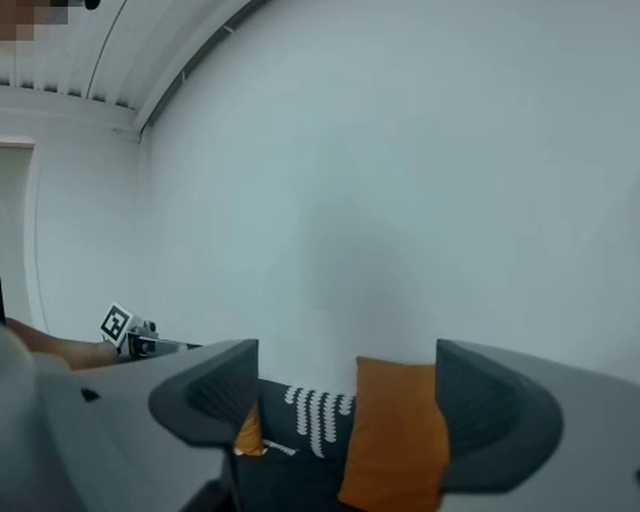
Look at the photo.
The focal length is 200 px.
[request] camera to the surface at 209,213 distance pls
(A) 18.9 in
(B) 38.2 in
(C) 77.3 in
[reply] (B) 38.2 in
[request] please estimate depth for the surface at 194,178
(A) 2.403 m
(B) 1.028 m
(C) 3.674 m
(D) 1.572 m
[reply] (B) 1.028 m
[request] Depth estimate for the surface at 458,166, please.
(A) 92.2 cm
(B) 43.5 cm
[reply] (B) 43.5 cm
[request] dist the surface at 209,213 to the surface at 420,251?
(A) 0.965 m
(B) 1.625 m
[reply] (A) 0.965 m
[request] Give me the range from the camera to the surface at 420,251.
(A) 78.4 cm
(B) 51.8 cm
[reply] (B) 51.8 cm
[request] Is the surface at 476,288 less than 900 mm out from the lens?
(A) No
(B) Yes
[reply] (B) Yes
